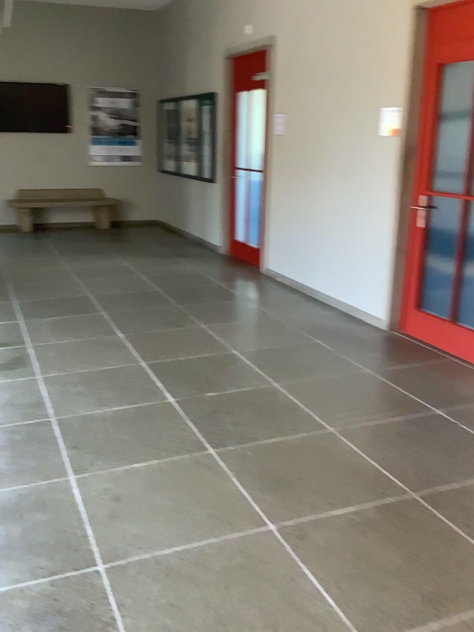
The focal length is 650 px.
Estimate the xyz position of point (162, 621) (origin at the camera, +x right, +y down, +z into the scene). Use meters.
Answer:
(-0.24, 0.98, 2.11)

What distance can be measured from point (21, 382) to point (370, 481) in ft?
7.23

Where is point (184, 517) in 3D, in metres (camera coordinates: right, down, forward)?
(-0.22, 0.82, 2.67)

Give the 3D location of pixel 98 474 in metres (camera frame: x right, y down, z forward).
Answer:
(-0.63, 0.73, 2.98)

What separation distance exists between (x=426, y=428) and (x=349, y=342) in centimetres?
139

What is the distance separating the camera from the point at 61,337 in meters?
4.84

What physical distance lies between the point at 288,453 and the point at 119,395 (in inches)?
45.7

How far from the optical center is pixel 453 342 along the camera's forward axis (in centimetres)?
459

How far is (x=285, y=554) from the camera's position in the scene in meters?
2.46

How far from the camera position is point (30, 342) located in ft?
15.4

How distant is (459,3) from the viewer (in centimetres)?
424

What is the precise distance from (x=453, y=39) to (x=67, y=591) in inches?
158

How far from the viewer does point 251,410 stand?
12.2ft

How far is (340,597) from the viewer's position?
7.35ft

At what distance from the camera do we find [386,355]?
4.64 metres

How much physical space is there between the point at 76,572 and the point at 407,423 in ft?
6.57

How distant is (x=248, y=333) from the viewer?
500 centimetres

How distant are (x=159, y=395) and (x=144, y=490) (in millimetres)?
1070
